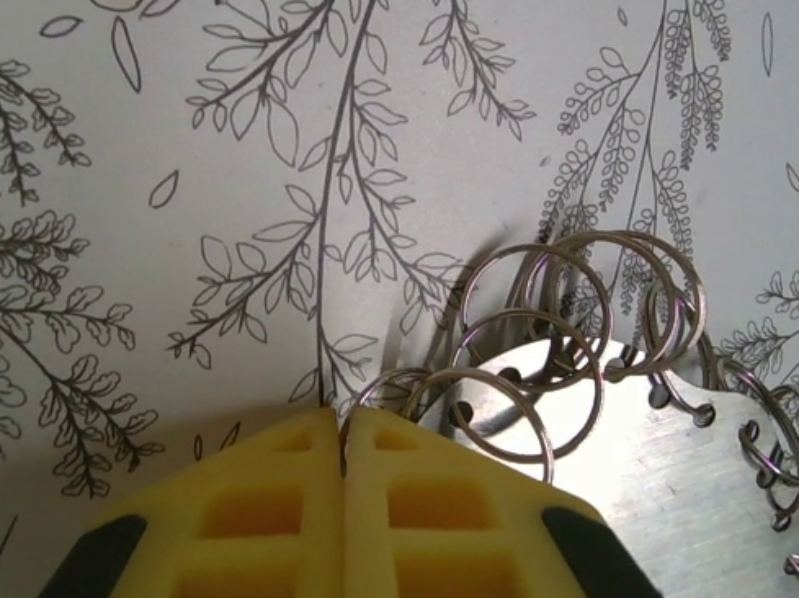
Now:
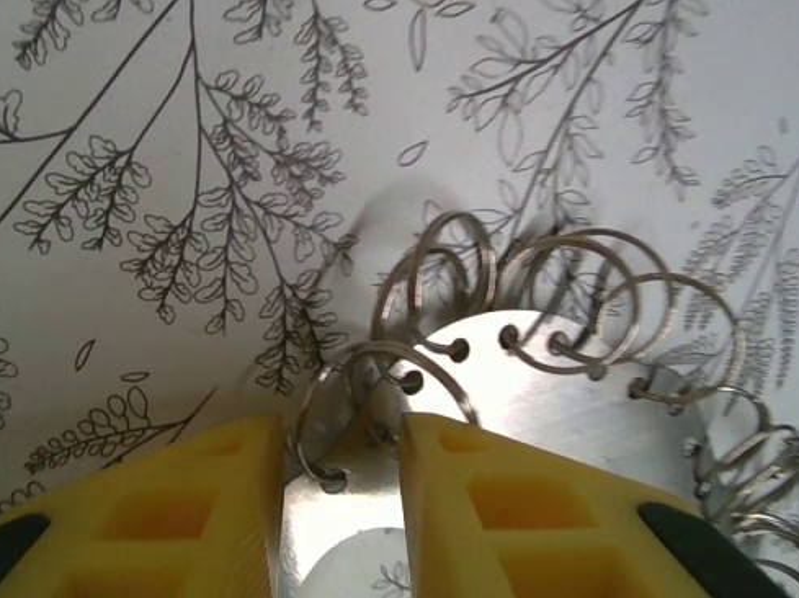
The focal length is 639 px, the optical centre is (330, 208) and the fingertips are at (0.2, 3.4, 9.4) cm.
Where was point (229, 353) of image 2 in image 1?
[18, 475]
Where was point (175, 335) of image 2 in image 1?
out of view
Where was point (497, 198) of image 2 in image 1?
[289, 207]
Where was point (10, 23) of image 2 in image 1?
out of view
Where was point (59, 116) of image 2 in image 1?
out of view
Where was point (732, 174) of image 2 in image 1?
[575, 90]
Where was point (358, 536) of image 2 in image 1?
out of view
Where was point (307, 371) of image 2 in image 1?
[121, 463]
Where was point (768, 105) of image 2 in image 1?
out of view
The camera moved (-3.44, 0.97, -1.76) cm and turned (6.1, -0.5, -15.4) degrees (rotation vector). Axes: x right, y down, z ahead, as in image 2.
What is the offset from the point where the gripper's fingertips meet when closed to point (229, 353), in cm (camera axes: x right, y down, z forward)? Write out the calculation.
Match in image 1: (18, 475)
Lens distortion: small
Without the rotation = (18, 475) rotated by (-6.1, 0.5, 15.4) degrees = (-60, 459)
Shift in x = -60 - 229 = -289 px
Pixels from centre = -60 - 330 = -390 px
Depth = (focal length * move right - pixels from centre * move ahead) / shift = (639 * (-3.44) - (-390) * (-1.76)) / (-289) = (-2198.16 - 686.4) / (-289) = -2884.56 / (-289) = 10.0 cm
Right of the camera = (x - centre x) * depth / focal length = (229 - 330) * 10.0 / 639 = -1.6 cm
Down from the camera = (y - centre y) * depth / focal length = (353 - 208) * 10.0 / 639 = 2.3 cm
From the fingertips = (right, down, depth) - fingertips = (-1.6, 2.3, 10.0) - (0.2, 3.4, 9.4) = (-1.8, -1.1, 0.6) cm
Is that point where the fingertips would close? maybe
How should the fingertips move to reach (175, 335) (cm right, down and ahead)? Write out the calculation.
Match in image 1: out of view, so can't triangulate
Estimated depth ≈ 9.6 cm
Right of the camera = (x - centre x) * depth / focal length = (175 - 330) * 9.6 / 639 = -2.3 cm
Down from the camera = (y - centre y) * depth / focal length = (335 - 208) * 9.6 / 639 = 1.9 cm
From the fingertips = (right, down, depth) - fingertips = (-2.3, 1.9, 9.6) - (0.2, 3.4, 9.4) = (-2.5, -1.5, 0.2) cm
Is that point where the fingertips would close? maybe
